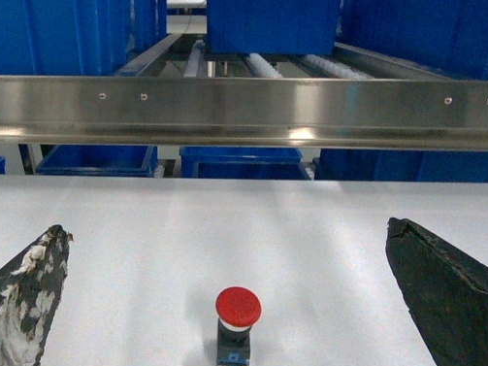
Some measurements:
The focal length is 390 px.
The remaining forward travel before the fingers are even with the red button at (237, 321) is 5.0in.
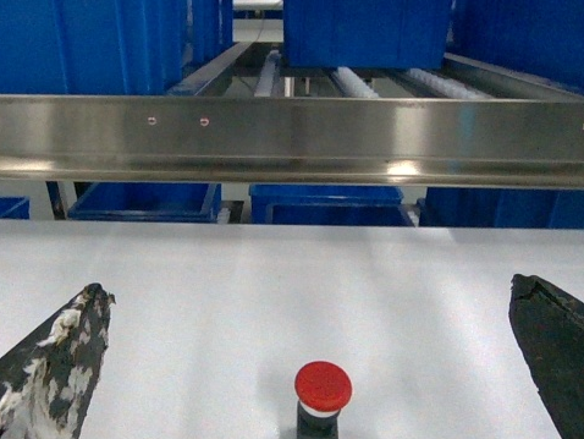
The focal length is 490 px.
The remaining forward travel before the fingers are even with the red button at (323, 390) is 5.4in.
